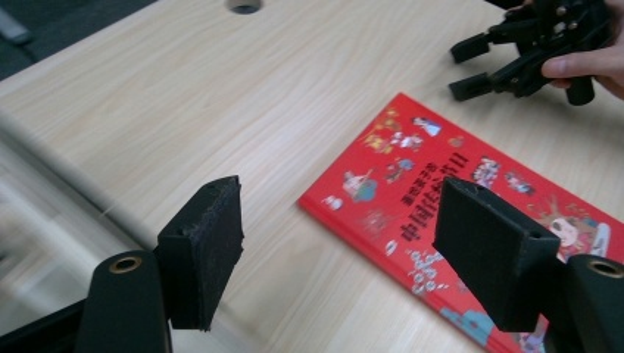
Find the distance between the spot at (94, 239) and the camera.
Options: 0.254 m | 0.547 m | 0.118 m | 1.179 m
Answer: 0.254 m
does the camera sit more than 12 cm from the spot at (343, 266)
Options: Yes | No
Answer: Yes
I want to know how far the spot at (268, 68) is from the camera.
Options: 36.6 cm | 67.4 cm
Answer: 36.6 cm
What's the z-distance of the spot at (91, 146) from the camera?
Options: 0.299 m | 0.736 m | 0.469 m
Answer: 0.299 m
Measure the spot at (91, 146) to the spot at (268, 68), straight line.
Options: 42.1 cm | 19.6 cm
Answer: 19.6 cm
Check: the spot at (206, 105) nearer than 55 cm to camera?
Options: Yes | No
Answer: Yes
